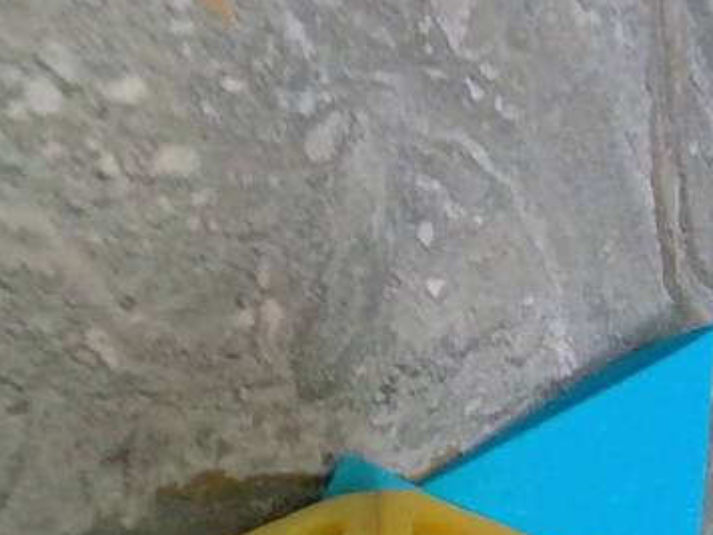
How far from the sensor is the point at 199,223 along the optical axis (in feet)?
0.238

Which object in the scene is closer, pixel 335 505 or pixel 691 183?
pixel 335 505

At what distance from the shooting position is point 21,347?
0.215 ft

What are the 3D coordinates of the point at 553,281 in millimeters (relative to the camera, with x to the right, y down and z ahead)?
(27, 2, 106)

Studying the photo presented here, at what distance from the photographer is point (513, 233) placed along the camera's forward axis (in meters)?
0.099

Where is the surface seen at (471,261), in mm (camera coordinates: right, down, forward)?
(14, -1, 96)

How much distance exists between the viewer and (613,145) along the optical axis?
107mm

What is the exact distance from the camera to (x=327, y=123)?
78mm

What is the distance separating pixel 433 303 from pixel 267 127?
31mm

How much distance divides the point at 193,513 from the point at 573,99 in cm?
6.7

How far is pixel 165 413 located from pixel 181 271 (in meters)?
0.014

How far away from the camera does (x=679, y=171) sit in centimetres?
11.8

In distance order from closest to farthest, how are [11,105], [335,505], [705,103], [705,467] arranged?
1. [11,105]
2. [335,505]
3. [705,103]
4. [705,467]

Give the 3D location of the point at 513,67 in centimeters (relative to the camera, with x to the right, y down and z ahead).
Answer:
(1.8, -2.4, 9.2)

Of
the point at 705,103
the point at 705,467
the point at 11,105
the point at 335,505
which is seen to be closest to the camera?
the point at 11,105

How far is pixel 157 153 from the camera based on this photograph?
0.224ft

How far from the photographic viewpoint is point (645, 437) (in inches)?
4.85

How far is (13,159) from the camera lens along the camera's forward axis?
0.201 feet

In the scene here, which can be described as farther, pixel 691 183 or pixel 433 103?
pixel 691 183

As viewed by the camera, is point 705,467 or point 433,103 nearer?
point 433,103

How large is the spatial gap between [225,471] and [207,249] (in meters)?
0.024

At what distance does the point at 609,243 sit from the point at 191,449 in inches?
2.59

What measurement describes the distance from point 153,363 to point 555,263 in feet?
0.186
